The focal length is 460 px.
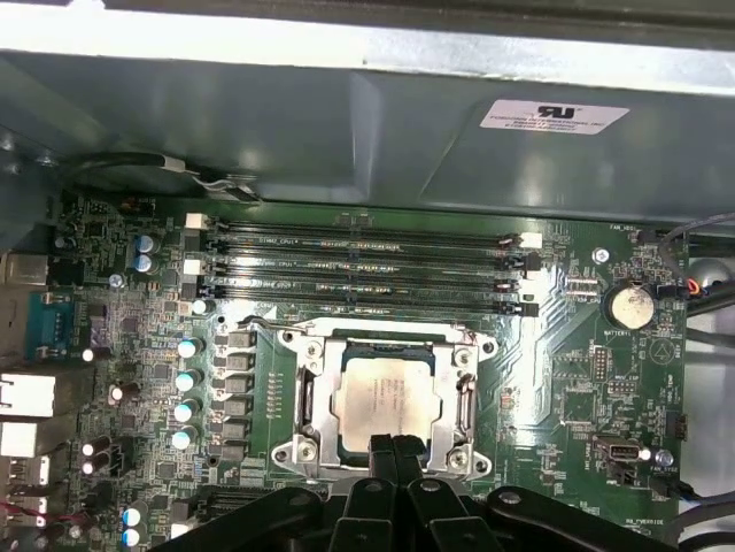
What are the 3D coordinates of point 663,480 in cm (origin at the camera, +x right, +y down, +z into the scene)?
(14.1, 9.4, 21.3)

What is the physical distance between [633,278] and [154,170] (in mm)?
218

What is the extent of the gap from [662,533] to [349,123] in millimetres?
237

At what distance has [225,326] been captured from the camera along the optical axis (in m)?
0.214

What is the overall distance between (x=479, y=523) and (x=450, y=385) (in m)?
0.116

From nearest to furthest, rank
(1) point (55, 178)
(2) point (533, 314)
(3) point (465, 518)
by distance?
1. (3) point (465, 518)
2. (1) point (55, 178)
3. (2) point (533, 314)

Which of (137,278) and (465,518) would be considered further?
(137,278)

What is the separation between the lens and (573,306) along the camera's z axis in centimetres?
21.7

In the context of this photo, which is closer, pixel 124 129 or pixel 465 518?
pixel 465 518

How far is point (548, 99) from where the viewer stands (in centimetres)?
9.9

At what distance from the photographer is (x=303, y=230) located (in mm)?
214

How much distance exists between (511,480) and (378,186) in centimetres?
15.0

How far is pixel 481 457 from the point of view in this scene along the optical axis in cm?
21.3

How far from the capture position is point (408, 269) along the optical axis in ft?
0.703

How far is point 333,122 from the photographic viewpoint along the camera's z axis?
0.409 feet

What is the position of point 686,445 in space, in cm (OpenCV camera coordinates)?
(16.4, 8.4, 23.0)

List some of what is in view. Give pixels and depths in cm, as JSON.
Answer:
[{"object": "cpu cover", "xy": [466, 397], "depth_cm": 20.8}]

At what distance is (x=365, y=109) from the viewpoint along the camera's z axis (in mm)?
113
